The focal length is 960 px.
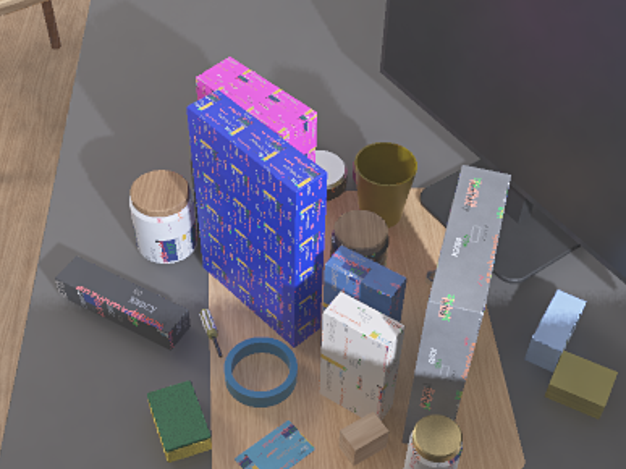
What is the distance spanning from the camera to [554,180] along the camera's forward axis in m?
1.298

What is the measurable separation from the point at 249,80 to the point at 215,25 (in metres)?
0.480

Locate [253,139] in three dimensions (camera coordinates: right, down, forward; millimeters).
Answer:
(-68, -108, 1111)

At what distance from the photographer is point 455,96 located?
4.608 ft

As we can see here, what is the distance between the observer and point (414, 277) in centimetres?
136.5

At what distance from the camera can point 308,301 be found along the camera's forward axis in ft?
4.030

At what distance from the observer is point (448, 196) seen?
4.790 ft

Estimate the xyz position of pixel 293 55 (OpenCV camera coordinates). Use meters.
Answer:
(-0.033, -0.311, 1.694)

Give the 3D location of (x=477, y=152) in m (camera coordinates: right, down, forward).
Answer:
(0.244, -0.121, 1.418)

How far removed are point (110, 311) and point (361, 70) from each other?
25.64 inches

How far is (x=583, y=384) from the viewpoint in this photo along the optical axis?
3.985ft

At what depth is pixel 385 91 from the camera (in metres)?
1.637

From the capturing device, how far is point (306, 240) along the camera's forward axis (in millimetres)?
1134

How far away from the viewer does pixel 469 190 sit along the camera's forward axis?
107.6 centimetres

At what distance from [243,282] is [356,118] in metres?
0.426
